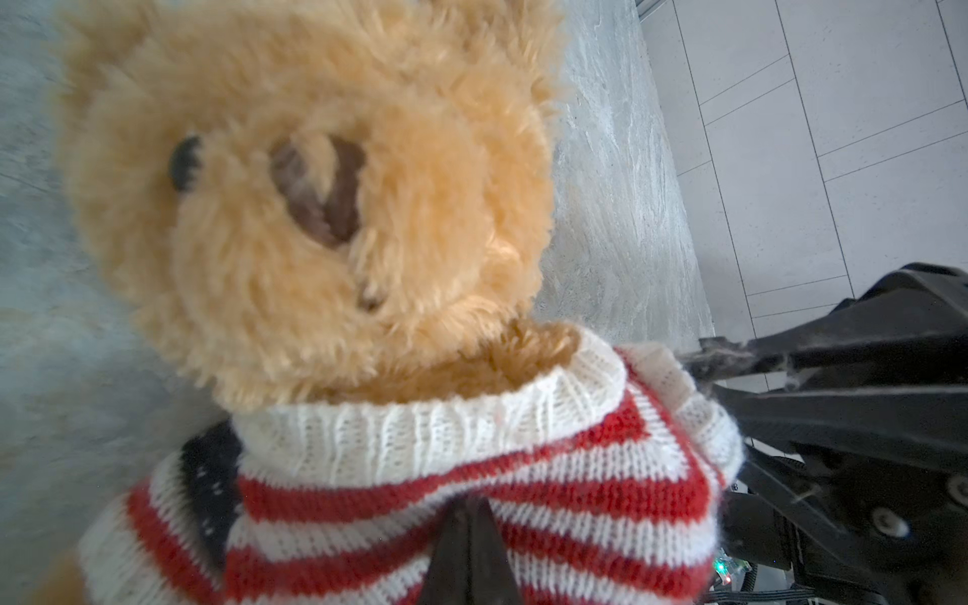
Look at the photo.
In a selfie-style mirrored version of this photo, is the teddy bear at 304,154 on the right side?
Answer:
Yes.
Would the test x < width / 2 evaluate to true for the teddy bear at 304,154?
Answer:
Yes.
